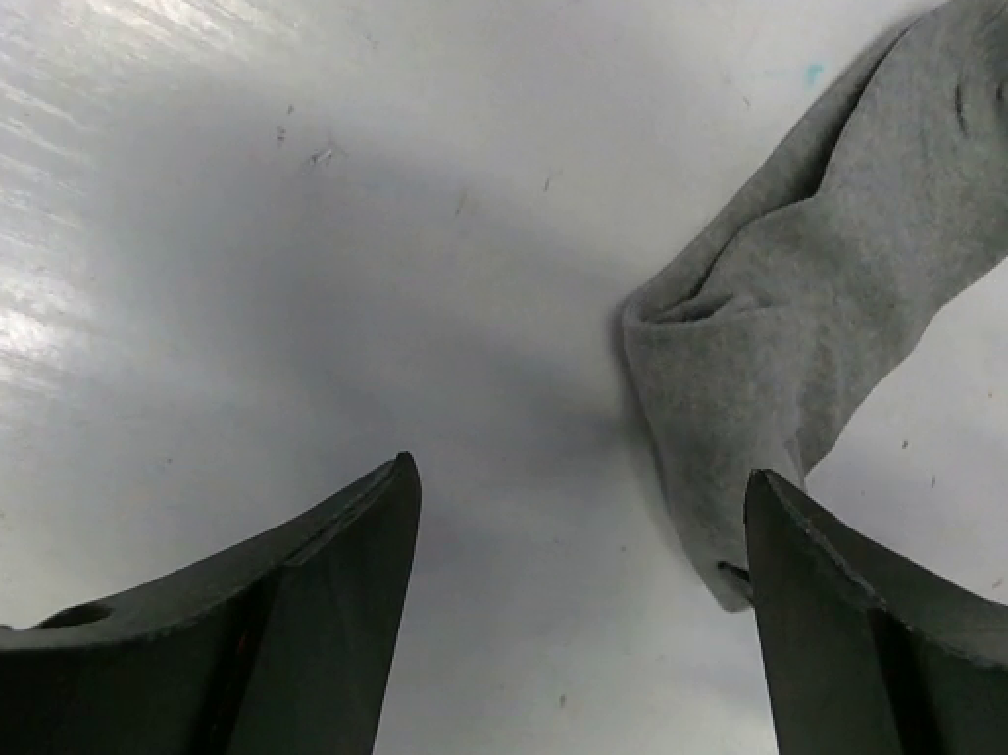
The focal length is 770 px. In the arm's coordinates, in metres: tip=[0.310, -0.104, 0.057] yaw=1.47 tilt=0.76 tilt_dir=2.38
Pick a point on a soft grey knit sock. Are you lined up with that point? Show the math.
Soft grey knit sock: at (950, 142)
Going straight down, the gripper lands at: (491, 411)
Error right in the image ≈ 0.144 m
Error up in the image ≈ 0.066 m
Image right, in the arm's axes = (cos(yaw), sin(yaw)) = (cos(1.47), sin(1.47)) = (0.101, 0.995)
Image up, in the arm's axes = (-sin(yaw), cos(yaw)) = (-0.995, 0.101)
Move = error right · image right + error up · image up = 0.144 · (0.101, 0.995) + 0.066 · (-0.995, 0.101) = (-0.051, 0.150) m
Goal = tip + move = (0.310, -0.104) + (-0.051, 0.150) = (0.259, 0.046) m
Length of the move = √((-0.051)² + 0.150²) = 0.158 m
Lined up (within 0.02 m)? 0.158 ≥ 0.02, so no
